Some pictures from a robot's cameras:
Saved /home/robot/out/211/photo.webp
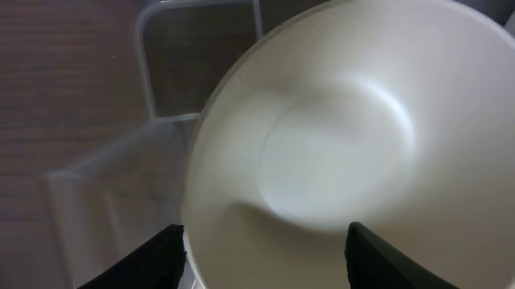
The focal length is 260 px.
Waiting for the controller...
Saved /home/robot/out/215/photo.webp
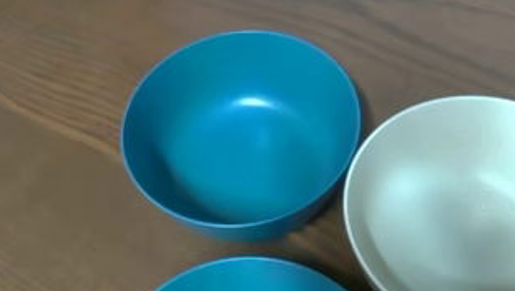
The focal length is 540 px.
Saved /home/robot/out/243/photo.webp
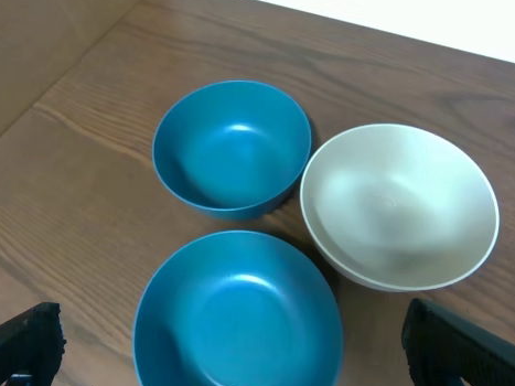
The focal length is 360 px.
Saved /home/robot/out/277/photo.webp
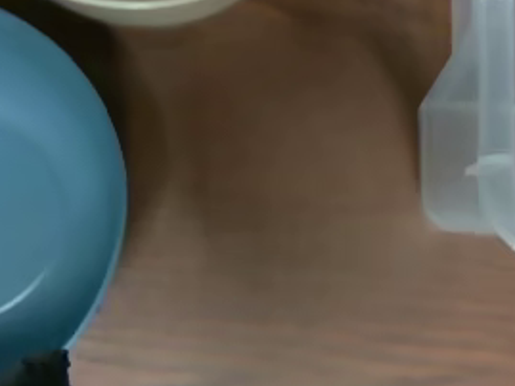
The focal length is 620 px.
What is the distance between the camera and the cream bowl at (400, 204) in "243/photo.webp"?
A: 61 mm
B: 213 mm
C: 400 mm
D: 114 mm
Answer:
C
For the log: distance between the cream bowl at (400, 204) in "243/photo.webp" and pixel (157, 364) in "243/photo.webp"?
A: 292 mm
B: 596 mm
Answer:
A
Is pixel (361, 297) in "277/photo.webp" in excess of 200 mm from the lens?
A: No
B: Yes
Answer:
B
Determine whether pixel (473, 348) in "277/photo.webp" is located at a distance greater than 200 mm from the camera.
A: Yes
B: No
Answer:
A
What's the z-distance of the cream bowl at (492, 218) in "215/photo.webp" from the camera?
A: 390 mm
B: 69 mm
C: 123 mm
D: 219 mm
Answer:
A
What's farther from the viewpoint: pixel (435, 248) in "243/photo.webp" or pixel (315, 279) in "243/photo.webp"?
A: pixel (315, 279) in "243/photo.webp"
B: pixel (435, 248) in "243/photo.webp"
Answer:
B
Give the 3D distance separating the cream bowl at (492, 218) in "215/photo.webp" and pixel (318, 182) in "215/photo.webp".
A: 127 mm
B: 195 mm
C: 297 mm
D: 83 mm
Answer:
A
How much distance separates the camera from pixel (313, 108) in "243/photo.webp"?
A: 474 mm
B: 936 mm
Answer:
A
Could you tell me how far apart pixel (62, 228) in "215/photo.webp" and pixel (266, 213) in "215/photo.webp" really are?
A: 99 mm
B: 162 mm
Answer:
B
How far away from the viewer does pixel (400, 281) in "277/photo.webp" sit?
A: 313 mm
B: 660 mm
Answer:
A
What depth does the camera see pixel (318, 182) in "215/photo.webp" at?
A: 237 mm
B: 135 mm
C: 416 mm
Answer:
C
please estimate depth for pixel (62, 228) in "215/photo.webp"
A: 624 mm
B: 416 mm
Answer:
B
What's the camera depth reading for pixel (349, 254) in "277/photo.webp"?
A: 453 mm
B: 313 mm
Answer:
B
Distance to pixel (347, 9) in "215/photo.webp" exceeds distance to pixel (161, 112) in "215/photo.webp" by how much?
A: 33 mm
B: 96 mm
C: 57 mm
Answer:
B
